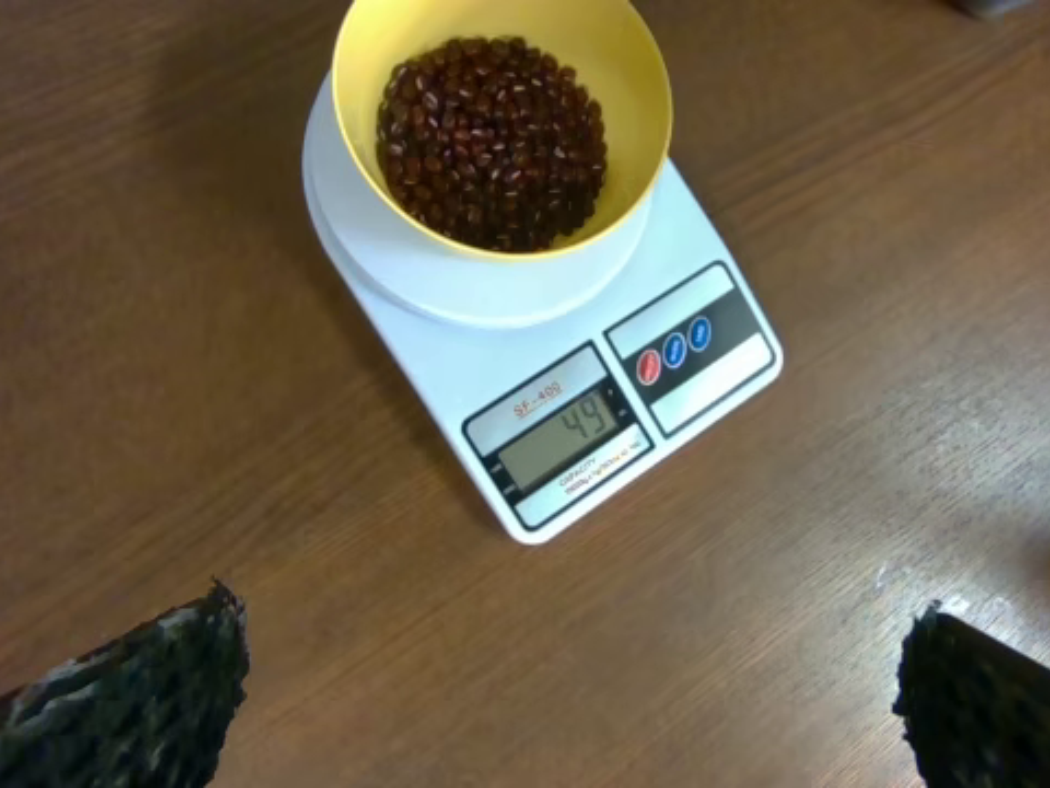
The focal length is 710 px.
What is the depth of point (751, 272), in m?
0.35
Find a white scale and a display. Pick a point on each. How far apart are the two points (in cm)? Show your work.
White scale: at (580, 353), depth ≈ 30.8 cm
Display: at (580, 425), depth ≈ 30.9 cm
Difference across the image ≈ 3.1 cm
Depth difference = 30.9 - 30.8 = 0.1 cm
Distance = sqrt(difference across the image^2 + depth difference^2) = sqrt(3.1^2 + 0.1^2) = 3.1 cm
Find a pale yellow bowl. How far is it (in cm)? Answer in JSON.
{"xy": [388, 33], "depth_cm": 25.7}
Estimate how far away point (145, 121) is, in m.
0.30
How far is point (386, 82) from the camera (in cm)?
27.3
